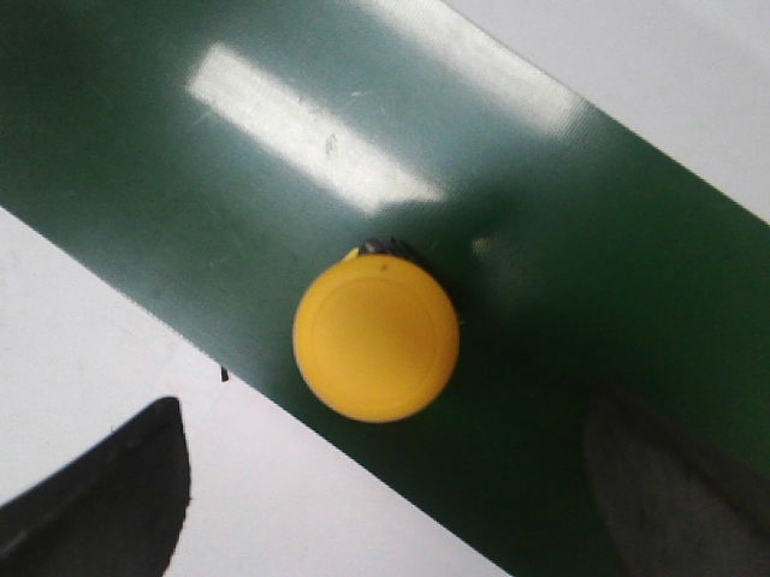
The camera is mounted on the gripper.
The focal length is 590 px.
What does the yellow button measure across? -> About 33 millimetres across.
